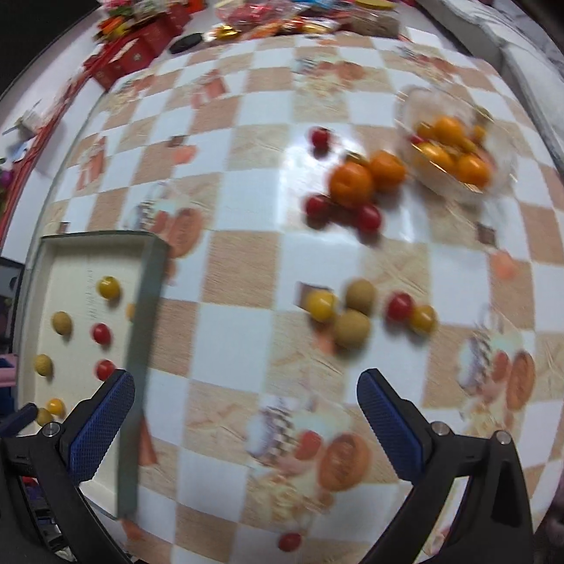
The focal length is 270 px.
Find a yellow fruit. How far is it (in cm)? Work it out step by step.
Position in the image: (320, 302)
Edges: (317, 321), (322, 290)
Size in the image = √((322 − 317)² + (321 − 290)²) = 31 px
Real size ≈ 2.2 cm
Distance from the camera = focal length × real size ÷ size in the image = 270 × 2.2 ÷ 31 = 19.2 cm
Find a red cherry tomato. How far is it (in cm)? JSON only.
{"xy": [399, 308], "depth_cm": 16.0}
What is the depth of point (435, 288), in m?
0.170
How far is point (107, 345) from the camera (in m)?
0.241
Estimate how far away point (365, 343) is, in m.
0.180
